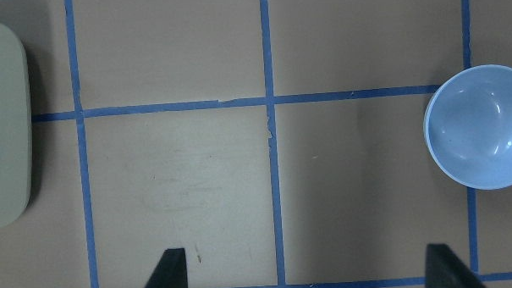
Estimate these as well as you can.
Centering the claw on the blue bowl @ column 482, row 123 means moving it 24 cm right and 1 cm up.
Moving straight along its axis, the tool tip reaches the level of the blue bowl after 31 cm.
